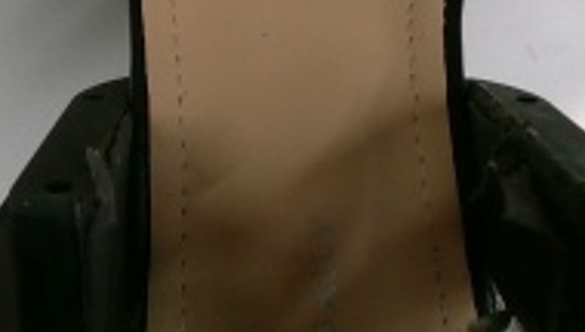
**Question:** So how far away from us is the spot at (127, 66) in this picture?
**Answer:** 0.160 m

**Question:** Judge whether the spot at (275, 315) lies more than 0.19 m away from the camera.
**Answer:** No

**Question:** From the spot at (177, 102), how far is the spot at (281, 262)?
**Answer:** 0.025 m

**Question:** Please tell me the depth of the spot at (201, 124) as seen from the camera.
**Answer:** 0.089 m

**Question:** So how far away from us is the spot at (281, 262) in this picture?
**Answer:** 0.090 m

**Question:** I'm wondering how far the spot at (355, 330) is from the spot at (531, 259).
**Answer:** 0.025 m

**Question:** does the spot at (531, 259) sit further than 0.05 m away from the lens
**Answer:** Yes

**Question:** camera to the spot at (177, 102) distance pls
**Answer:** 0.088 m

